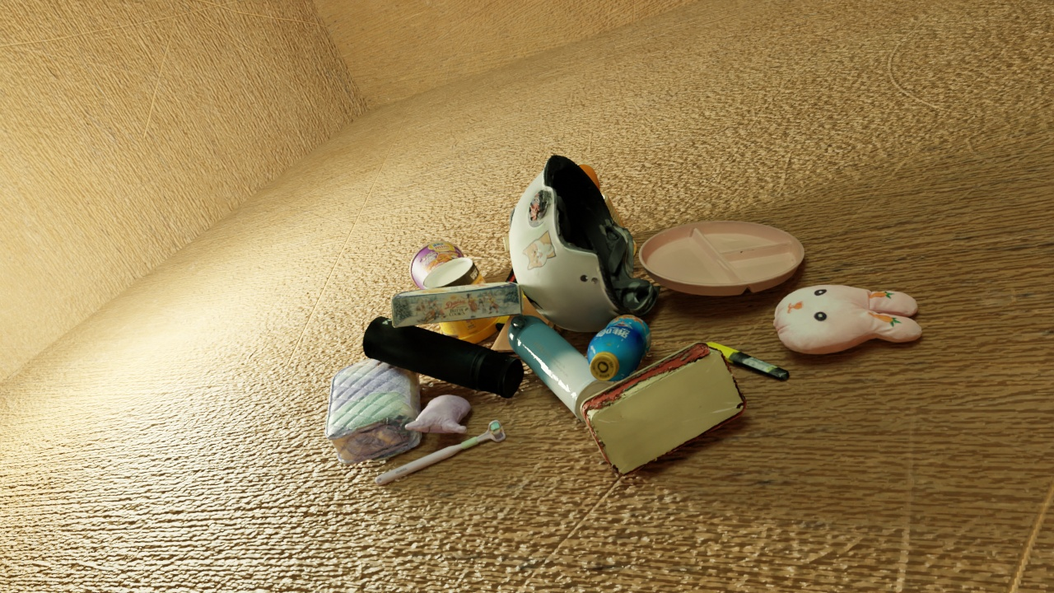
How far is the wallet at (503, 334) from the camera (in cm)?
118.6
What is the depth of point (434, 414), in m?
1.034
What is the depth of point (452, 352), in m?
1.088
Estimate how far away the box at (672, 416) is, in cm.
83.8
